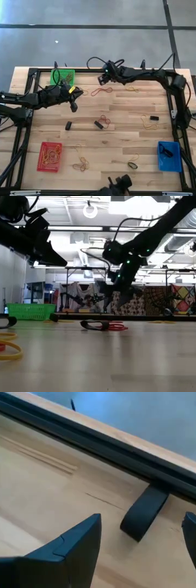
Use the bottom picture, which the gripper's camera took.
what is distance between the point at 61,464 and the point at 77,517
Measure in centimeters. Format: JSON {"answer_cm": 6.2}
how far away is the point at 178,560 from the camera in this shot
Measure in centimeters. Format: JSON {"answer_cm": 14.0}
Is the camera more than 8.9cm away from the point at 40,498? Format: JSON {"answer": true}
